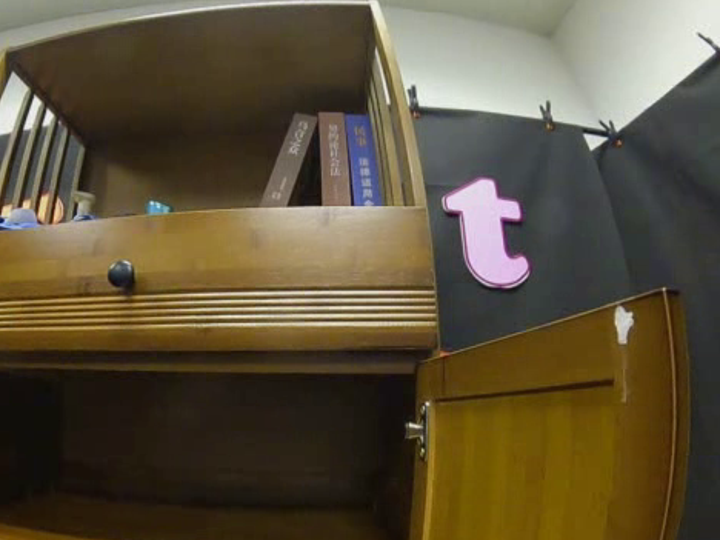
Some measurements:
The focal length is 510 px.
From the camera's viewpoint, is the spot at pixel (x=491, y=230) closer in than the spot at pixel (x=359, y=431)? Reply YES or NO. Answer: NO.
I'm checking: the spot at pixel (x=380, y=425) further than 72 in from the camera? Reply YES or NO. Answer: NO.
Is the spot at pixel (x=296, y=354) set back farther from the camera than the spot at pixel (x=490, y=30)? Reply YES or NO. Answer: NO.
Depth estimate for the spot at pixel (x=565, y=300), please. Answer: That's 40.1 in.
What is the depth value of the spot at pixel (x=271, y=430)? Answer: That's 29.5 in.
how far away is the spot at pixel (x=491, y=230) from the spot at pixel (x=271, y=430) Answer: Estimated: 26.2 in.
